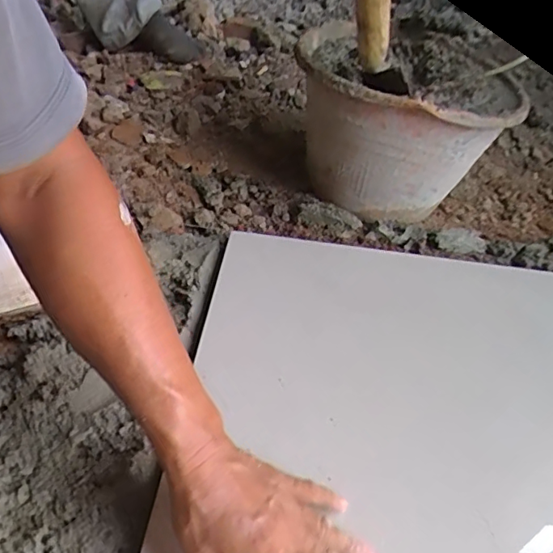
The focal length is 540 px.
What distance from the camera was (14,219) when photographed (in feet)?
1.111

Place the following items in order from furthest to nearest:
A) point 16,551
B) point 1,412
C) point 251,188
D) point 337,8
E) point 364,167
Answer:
point 337,8 → point 251,188 → point 364,167 → point 1,412 → point 16,551

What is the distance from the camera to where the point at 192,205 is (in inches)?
28.90

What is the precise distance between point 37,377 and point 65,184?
0.251 meters

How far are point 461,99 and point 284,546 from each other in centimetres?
54.8

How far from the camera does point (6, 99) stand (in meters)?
0.287

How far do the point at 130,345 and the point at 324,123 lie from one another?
428mm

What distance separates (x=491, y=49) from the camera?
4.253 feet

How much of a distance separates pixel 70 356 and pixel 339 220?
14.54 inches

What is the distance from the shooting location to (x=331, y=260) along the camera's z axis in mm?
664

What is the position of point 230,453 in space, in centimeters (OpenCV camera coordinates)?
(-3.2, 12.2, 37.4)

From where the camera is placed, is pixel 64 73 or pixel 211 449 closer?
pixel 64 73

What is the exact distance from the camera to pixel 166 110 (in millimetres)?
890

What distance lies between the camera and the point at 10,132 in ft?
0.971

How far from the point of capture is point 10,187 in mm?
330

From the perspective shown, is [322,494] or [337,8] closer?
[322,494]

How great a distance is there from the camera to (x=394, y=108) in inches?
24.19

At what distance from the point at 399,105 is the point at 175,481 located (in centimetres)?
45.4

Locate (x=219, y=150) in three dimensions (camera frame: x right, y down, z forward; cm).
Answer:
(-8.8, -19.4, 83.8)

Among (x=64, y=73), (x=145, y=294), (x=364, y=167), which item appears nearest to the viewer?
(x=64, y=73)

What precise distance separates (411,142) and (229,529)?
18.44 inches

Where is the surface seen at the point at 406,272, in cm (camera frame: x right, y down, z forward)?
(15.1, -0.4, 63.0)

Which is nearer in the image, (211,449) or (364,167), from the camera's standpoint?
(211,449)
